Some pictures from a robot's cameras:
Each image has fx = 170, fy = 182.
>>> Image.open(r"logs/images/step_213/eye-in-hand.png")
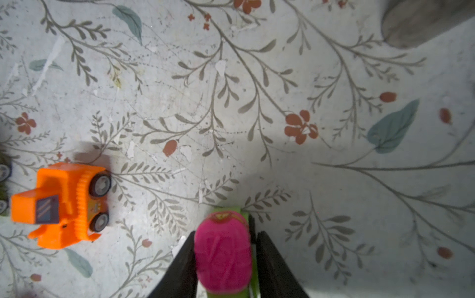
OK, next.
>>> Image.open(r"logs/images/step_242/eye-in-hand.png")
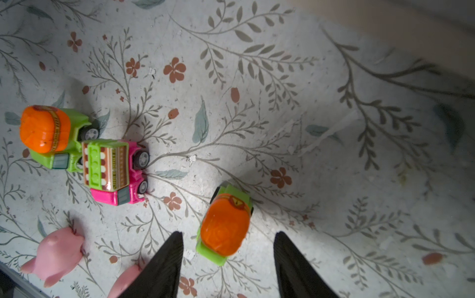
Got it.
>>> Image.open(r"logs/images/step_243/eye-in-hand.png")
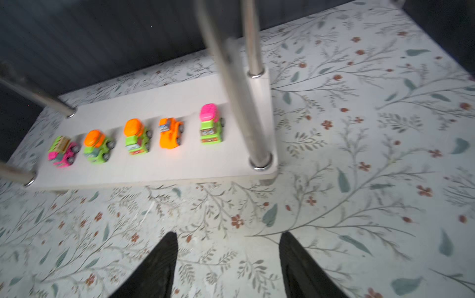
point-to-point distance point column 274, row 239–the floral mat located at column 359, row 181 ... 139mm
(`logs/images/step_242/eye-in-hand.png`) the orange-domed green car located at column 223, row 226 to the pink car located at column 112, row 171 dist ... 80mm
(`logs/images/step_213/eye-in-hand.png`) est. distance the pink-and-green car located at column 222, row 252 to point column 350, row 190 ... 80mm
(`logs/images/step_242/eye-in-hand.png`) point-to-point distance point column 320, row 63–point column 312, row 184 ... 72mm
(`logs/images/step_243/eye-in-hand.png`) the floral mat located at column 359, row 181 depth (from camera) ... 228mm
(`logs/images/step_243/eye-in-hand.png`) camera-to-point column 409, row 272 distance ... 177mm
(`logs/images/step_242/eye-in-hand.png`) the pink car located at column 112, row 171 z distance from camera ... 109mm
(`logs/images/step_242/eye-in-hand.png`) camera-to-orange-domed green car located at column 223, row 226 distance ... 92mm
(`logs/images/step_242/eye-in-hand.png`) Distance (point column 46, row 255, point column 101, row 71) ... 157mm
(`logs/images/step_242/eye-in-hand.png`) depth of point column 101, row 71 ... 136mm
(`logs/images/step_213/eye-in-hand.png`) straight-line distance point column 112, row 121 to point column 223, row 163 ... 76mm
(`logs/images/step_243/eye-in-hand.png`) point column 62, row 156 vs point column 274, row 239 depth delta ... 82mm
